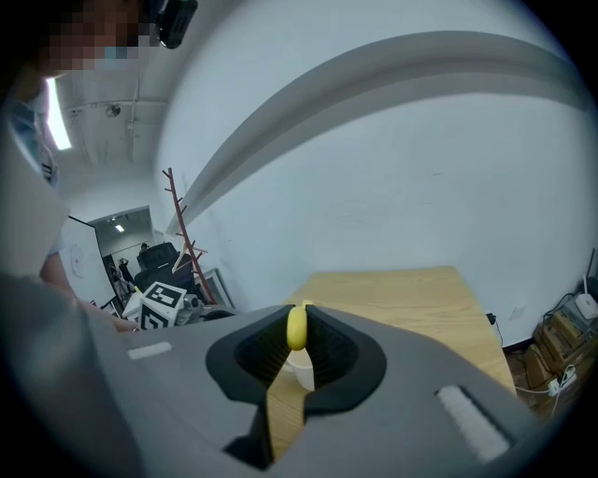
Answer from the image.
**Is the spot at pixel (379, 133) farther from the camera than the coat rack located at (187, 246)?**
No.

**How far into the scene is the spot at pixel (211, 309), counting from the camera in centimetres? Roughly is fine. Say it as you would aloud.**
Twenty-two centimetres.

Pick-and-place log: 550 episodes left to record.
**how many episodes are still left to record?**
550 episodes

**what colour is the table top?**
The table top is a light wood colour.

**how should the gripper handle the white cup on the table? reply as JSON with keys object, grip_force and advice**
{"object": "white cup", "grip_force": "light", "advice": "Hold it gently by the sides, keep it upright and don't squeeze hard."}

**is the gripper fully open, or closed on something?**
The gripper looks closed on a small yellow object.

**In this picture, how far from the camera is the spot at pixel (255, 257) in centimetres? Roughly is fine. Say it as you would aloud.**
Ninety-one centimetres.

